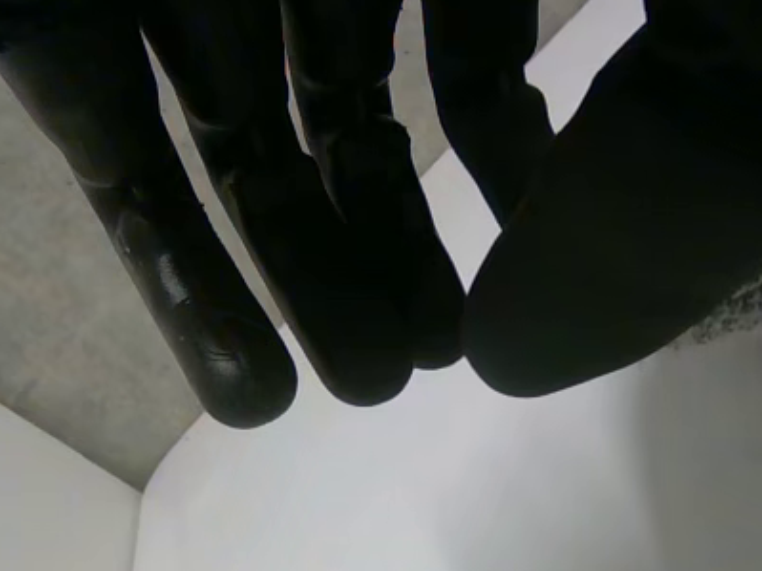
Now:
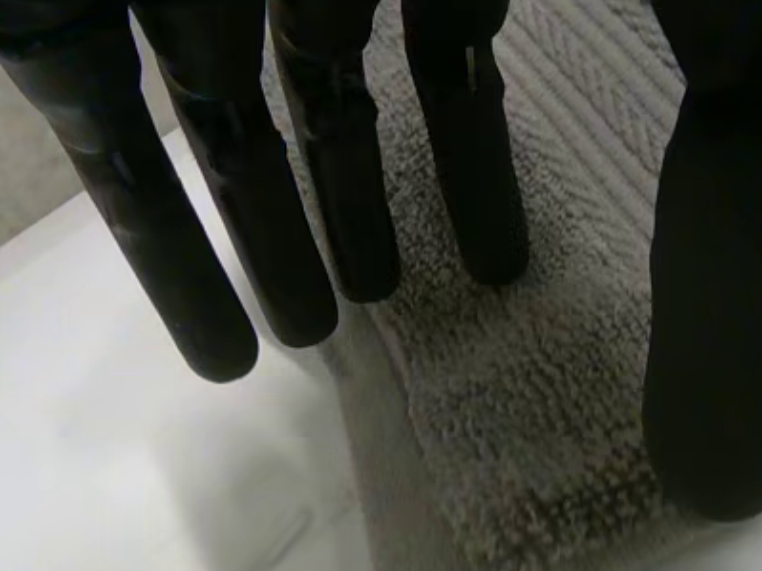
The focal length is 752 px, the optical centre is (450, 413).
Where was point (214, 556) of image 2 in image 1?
out of view
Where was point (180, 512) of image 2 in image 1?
out of view
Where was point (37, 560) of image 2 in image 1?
out of view
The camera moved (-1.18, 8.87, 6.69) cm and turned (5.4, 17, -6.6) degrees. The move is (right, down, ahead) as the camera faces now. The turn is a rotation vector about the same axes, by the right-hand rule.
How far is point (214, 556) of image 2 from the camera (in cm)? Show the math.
Same point in image 1: out of view, so can't triangulate
Depth ≈ 15.7 cm
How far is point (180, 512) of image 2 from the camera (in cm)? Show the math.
Same point in image 1: out of view, so can't triangulate
Depth ≈ 17.5 cm
